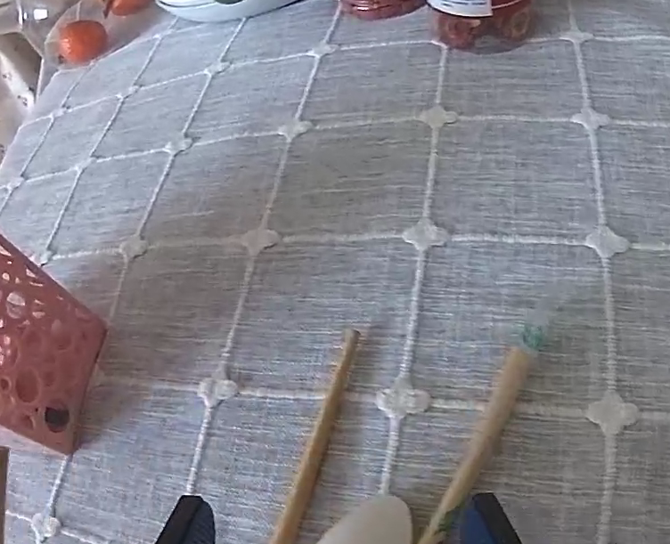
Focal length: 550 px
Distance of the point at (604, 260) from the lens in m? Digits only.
0.191
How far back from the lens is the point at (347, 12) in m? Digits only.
0.334
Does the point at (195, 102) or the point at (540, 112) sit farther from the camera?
point at (195, 102)
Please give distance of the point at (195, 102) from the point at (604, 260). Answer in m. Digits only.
0.249
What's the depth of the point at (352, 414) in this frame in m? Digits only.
0.187
